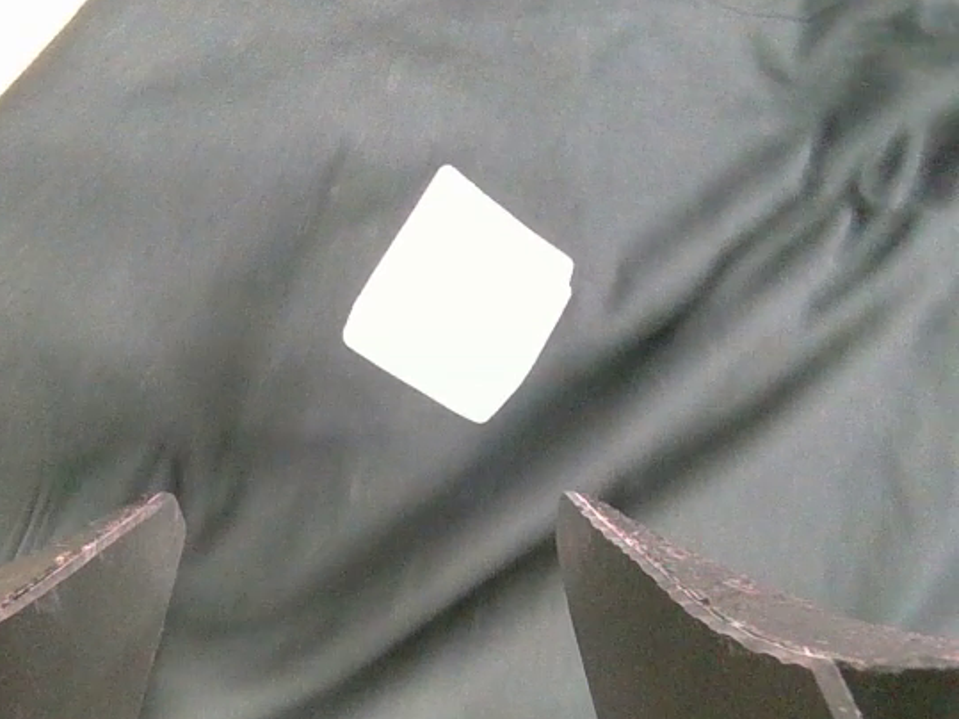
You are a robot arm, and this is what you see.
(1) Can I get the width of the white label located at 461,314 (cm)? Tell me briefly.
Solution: The real width of the white label located at 461,314 is roughly 5.6 centimeters.
